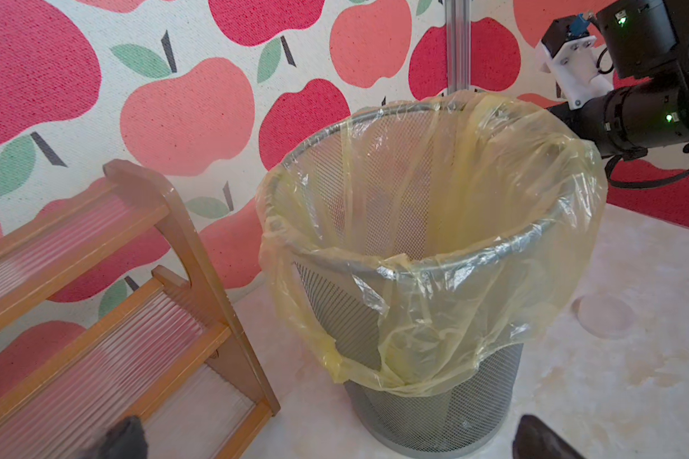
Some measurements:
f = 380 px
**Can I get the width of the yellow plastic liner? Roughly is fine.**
10 inches.

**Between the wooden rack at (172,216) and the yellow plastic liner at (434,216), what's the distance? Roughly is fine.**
11 inches.

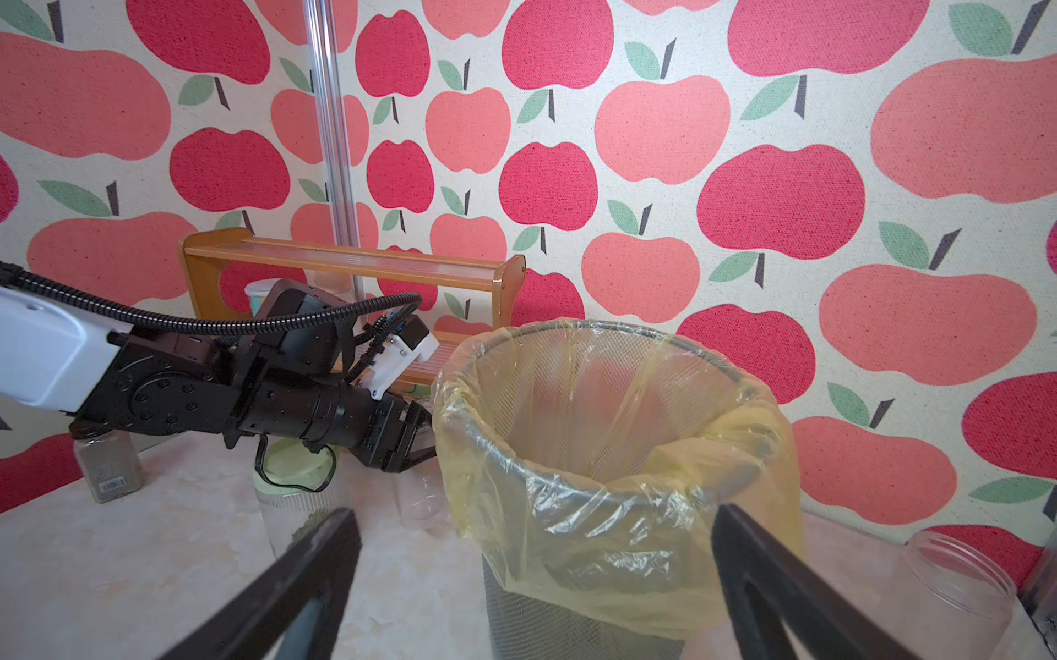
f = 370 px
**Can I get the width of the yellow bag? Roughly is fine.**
9 inches.

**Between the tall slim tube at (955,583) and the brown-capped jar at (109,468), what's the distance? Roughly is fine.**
35 inches.

